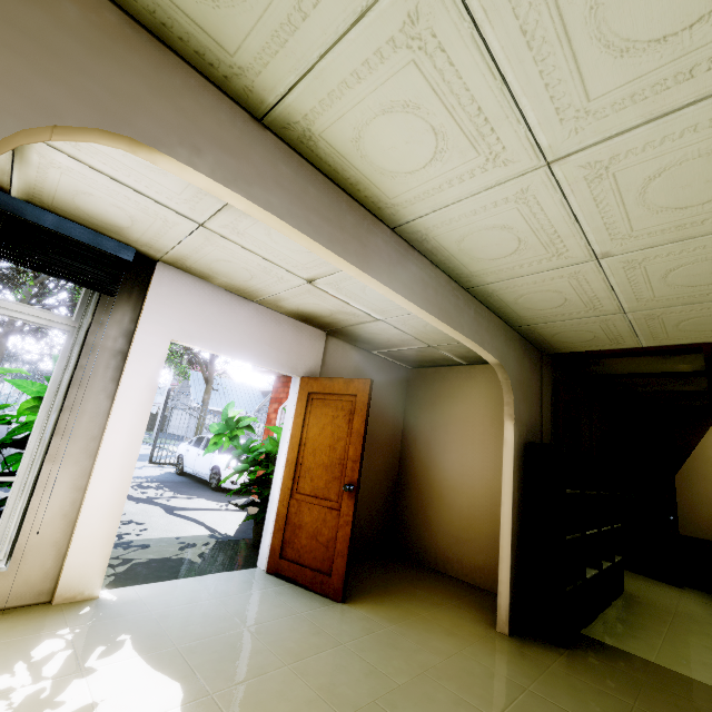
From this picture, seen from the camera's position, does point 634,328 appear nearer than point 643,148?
No

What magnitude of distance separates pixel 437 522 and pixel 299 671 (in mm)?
2982

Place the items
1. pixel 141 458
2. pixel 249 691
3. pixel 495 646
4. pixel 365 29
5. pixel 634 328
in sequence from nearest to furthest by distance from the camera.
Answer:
pixel 365 29 → pixel 249 691 → pixel 495 646 → pixel 634 328 → pixel 141 458

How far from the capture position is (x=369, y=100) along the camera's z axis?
59.3 inches

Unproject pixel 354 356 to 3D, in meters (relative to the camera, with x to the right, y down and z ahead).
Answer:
(-0.02, 0.01, 4.99)

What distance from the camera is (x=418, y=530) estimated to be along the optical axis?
16.3ft

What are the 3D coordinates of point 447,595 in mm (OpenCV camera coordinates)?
(983, 2567, 3812)

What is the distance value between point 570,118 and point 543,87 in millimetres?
200

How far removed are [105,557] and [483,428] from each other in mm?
4182

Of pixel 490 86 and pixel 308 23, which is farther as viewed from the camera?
pixel 490 86

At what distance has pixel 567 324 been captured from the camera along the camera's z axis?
3.42 metres

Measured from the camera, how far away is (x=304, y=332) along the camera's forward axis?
14.3 ft

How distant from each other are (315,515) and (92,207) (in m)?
3.25

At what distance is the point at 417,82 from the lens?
1.41 meters

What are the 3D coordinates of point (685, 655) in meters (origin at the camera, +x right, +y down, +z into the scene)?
(2.97, 2.70, 3.21)

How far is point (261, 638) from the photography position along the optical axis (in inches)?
99.3

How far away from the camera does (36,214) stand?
102 inches

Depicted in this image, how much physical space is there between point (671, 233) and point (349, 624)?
353cm

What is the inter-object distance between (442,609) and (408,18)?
4290 mm

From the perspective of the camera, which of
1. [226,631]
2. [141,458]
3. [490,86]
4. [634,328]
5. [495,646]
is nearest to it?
[490,86]

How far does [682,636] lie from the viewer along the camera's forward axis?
11.9ft

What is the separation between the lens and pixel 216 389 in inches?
1362

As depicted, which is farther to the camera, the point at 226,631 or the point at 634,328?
the point at 634,328
